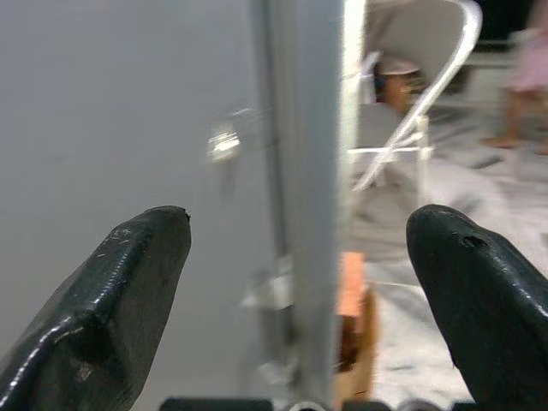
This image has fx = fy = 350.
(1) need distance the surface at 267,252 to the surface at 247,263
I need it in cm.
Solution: 2.1 centimeters
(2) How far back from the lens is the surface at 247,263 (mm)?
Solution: 260 millimeters
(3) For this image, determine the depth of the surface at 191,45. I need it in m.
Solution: 0.168 meters
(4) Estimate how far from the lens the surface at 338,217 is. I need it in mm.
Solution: 229 millimeters
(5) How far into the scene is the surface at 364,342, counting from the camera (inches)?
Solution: 35.7 inches
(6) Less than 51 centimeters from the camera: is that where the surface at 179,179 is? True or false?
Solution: true
